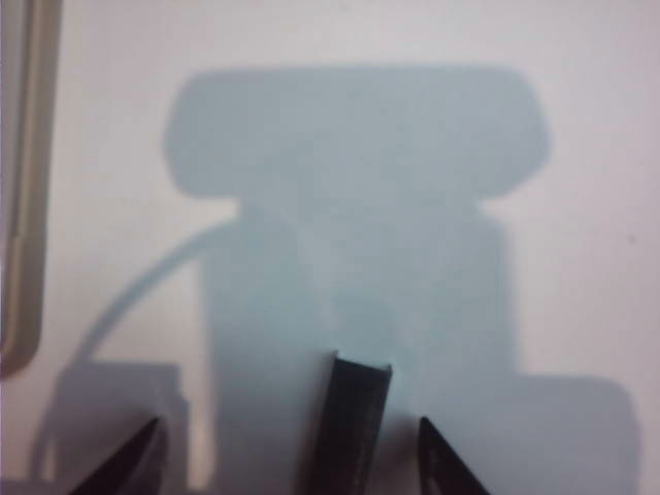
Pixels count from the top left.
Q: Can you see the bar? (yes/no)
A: yes
